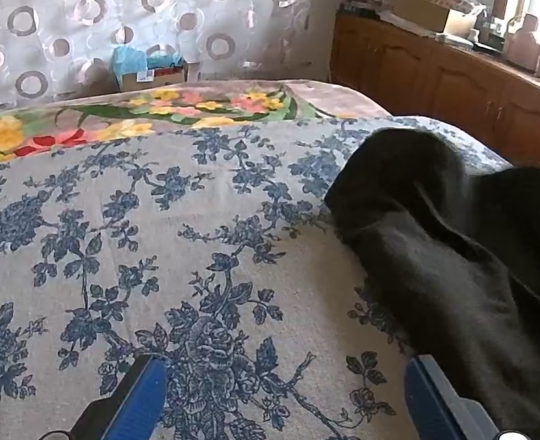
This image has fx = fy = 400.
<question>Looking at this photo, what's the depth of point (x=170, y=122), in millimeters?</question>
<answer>971</answer>
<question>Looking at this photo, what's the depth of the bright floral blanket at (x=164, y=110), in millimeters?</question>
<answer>1024</answer>
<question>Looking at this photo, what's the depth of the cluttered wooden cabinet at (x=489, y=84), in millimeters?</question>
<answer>1253</answer>
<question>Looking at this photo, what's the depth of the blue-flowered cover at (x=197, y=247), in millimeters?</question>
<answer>215</answer>
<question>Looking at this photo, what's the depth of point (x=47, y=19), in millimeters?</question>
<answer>1387</answer>
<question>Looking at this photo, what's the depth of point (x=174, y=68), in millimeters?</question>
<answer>1609</answer>
